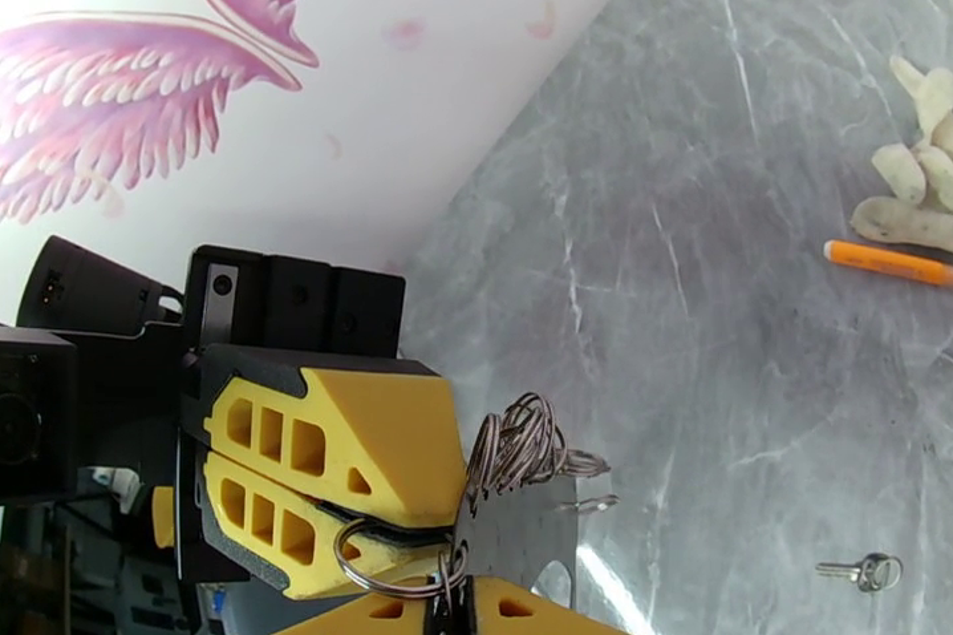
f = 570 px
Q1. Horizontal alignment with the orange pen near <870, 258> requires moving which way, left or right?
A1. right

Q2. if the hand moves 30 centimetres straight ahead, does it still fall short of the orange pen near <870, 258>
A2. No

